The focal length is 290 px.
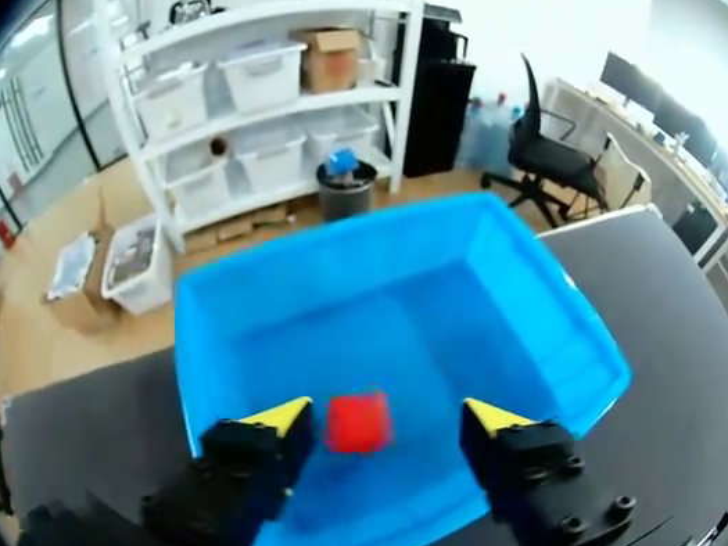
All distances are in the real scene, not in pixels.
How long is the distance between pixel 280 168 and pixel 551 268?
3.902 ft

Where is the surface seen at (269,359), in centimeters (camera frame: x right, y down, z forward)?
(-6.7, 5.9, 19.1)

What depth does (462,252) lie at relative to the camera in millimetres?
237

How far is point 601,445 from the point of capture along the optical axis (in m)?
0.144

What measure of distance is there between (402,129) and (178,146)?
944 millimetres

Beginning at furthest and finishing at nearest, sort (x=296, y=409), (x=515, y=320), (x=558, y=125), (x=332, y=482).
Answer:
(x=558, y=125), (x=515, y=320), (x=332, y=482), (x=296, y=409)

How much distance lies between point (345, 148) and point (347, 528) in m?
1.266

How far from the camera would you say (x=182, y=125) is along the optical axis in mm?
808

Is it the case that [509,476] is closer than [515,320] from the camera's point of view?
Yes

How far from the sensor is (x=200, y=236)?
4.051 ft

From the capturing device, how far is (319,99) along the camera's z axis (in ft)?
3.128

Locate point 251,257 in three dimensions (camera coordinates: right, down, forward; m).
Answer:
(-0.065, -0.010, 0.161)

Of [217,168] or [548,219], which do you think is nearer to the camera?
[217,168]

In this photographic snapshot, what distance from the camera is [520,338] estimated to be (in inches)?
7.94

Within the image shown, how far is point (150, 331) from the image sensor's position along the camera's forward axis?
39.01 inches

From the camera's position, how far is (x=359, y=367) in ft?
0.626

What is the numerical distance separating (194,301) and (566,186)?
135.7 cm

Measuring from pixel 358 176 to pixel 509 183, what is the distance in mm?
878

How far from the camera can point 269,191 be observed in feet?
3.989

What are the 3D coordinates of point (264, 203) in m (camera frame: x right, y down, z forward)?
(-0.443, -0.312, 1.219)

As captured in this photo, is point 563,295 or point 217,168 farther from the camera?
point 217,168

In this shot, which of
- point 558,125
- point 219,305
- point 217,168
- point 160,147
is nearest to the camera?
point 219,305

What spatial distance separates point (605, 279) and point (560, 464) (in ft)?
0.982
